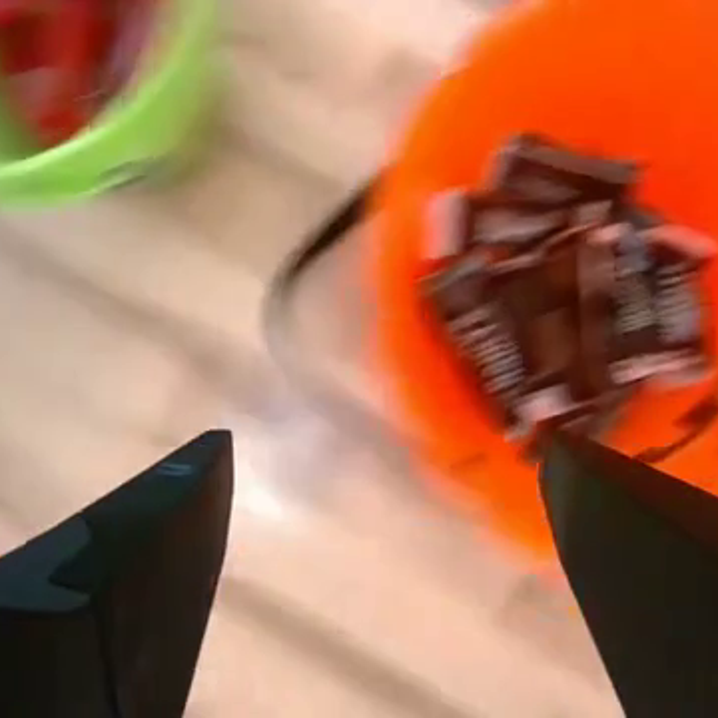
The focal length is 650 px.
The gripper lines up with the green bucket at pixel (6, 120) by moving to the left.
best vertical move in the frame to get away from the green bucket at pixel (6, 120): down
